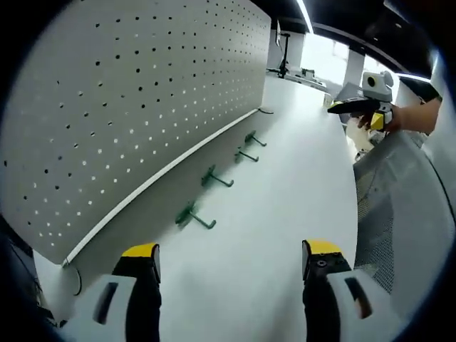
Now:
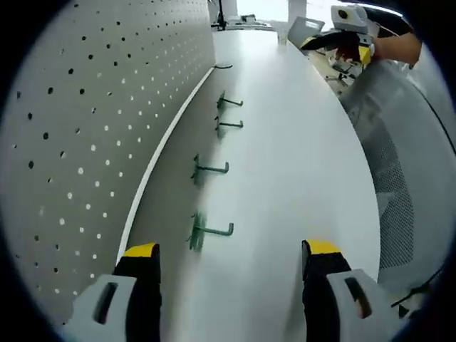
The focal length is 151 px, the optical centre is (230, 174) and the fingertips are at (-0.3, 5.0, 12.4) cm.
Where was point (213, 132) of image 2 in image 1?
[232, 157]
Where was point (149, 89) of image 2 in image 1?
[190, 109]
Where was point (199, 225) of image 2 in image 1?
[191, 211]
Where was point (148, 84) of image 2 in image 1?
[190, 105]
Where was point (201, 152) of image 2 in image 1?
[217, 165]
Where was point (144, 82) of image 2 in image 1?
[187, 102]
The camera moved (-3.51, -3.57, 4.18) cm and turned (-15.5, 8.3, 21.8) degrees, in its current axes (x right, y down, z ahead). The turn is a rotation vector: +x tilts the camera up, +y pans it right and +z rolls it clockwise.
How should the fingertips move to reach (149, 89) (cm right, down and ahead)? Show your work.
Same point in image 1: (190, 109)
Lens distortion: too large to triangulate
Estimated depth ≈ 16.4 cm
Right of the camera ≈ -11.2 cm
Down from the camera ≈ -11.8 cm
From the fingertips = (right, down, depth) − fingertips = (-11.2, -11.8, 16.4) − (-0.3, 5.0, 12.4) = (-10.9, -16.8, 4.0) cm
Between the fingers? no
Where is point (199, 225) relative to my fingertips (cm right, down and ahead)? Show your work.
Same point in image 1: (191, 211)
Lens distortion: small
Corrected for the turn = (191, 211) rotated by (15.5, -8.3, -21.8) degrees = (178, 187)
Shift in y = 187 − 225 = -38 px
Pixels from centre = 187 − 174 = 13 px
Depth = (focal length × move down − pixels from centre × move ahead) / shift = (151 × (-3.57) − 13 × 4.18) / (-38) = (-539.07 − 54.34) / (-38) = -593.41 / (-38) = 15.6 cm
Right of the camera ≈ -3.3 cm
Down from the camera ≈ 5.6 cm
From the fingertips = (right, down, depth) − fingertips = (-3.3, 5.6, 15.6) − (-0.3, 5.0, 12.4) = (-3.0, 0.6, 3.2) cm
Between the fingers? no
